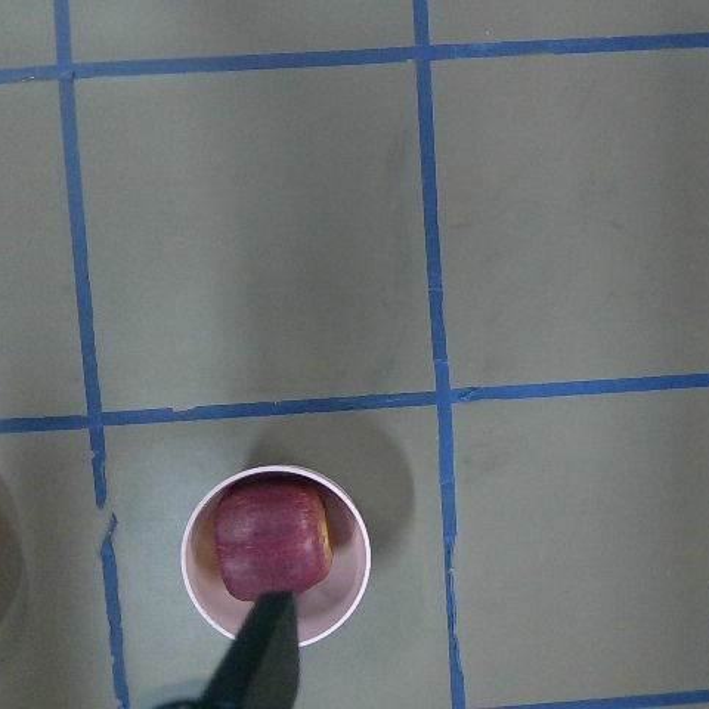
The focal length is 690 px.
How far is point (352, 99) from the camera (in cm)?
47.1
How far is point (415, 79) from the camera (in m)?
0.472
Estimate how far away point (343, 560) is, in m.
0.479
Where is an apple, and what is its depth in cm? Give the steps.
Position in the image: (272, 532)
Edge pixels: (215, 545), (326, 527)
Apparent span = √((326 − 215)² + (545 − 527)²) = 112 px
Real span ≈ 7.1 cm
Depth = focal length × real span ÷ apparent span = 690 × 7.1 ÷ 112 = 43.7 cm
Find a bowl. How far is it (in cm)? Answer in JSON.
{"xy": [324, 606], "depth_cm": 46.9}
